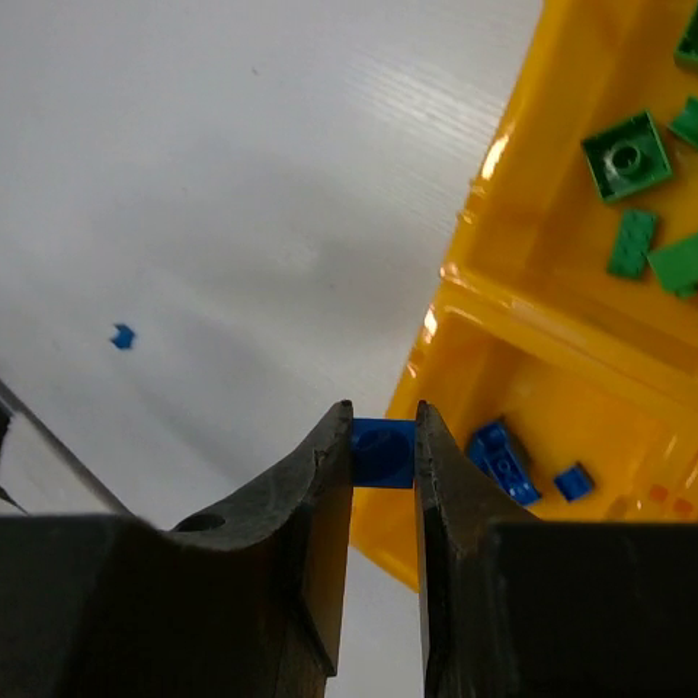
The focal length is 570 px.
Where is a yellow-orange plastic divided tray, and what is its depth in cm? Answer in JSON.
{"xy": [608, 371], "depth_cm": 21.6}
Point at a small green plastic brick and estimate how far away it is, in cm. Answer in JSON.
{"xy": [628, 160], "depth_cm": 26.1}
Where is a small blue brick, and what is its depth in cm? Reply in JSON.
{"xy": [391, 466], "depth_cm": 9.9}
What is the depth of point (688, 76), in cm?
25.3
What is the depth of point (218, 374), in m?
0.426
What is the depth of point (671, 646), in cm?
2.9
